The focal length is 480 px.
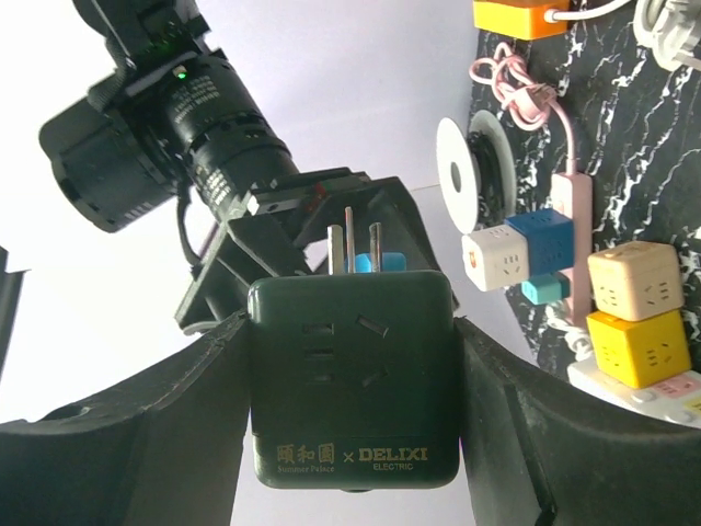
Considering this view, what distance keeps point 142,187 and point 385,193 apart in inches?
5.65

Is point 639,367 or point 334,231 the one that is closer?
point 334,231

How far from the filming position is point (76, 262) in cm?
101.7

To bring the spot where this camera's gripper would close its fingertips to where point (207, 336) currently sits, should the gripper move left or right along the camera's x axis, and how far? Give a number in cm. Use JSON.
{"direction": "left", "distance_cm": 3.7}

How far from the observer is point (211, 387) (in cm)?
10.3

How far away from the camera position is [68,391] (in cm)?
86.7

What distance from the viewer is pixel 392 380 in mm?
119

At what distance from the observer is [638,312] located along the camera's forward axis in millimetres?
410

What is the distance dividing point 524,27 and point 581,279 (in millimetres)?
294

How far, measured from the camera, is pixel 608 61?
450mm

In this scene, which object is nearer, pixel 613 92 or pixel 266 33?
pixel 613 92

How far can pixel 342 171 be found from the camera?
25.1cm

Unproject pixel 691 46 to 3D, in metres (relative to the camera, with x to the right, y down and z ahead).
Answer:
(0.236, -0.150, 0.320)

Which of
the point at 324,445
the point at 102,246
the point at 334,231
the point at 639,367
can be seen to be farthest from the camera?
the point at 102,246

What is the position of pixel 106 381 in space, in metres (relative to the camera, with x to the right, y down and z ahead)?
(-0.448, 0.219, 0.874)

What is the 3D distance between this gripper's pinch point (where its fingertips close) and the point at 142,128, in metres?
0.205

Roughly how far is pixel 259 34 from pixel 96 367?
2.166 ft

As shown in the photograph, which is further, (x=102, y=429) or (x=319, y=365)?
(x=319, y=365)

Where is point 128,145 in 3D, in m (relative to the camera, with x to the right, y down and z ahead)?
(-0.127, -0.068, 0.274)

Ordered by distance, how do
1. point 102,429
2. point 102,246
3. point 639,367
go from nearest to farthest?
point 102,429 → point 639,367 → point 102,246

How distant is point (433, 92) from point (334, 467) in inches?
33.78

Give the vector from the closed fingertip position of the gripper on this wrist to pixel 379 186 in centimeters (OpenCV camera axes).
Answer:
(1.5, -6.1, 11.0)

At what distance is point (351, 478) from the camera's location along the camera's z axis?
4.55 inches

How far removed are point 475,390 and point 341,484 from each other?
4.1 centimetres

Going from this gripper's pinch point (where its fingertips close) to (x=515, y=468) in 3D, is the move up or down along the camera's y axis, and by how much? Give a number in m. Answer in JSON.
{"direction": "down", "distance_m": 0.017}

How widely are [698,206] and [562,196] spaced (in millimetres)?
168

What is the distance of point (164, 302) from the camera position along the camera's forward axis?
96.0 centimetres
